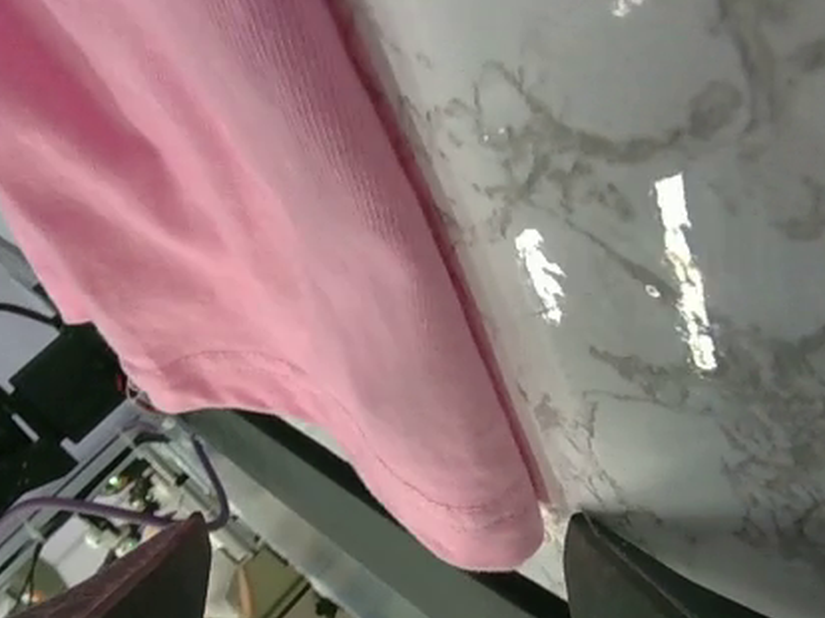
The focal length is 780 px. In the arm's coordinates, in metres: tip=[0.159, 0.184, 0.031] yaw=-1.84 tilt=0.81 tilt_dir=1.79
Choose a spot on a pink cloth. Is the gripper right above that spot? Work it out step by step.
Pink cloth: pixel (158, 104)
Going straight down, the gripper lands at: (407, 511)
Error right in the image ~ -0.064 m
Error up in the image ~ 0.052 m
Image right, in the arm's axes = (cos(yaw), sin(yaw)) = (cos(-1.84), sin(-1.84)) = (-0.266, -0.964)
Image up, in the arm's axes = (-sin(yaw), cos(yaw)) = (0.964, -0.266)
Move = error right * image right + error up * image up = -0.064 * (-0.266, -0.964) + 0.052 * (0.964, -0.266) = (0.067, 0.048) m
Goal = tip + move = (0.159, 0.184) + (0.067, 0.048) = (0.226, 0.232) m
Distance to move = sqrt(0.067**2 + 0.048**2) = 0.082 m
Lined up (within 0.02 m)? 0.082 >= 0.02, so no
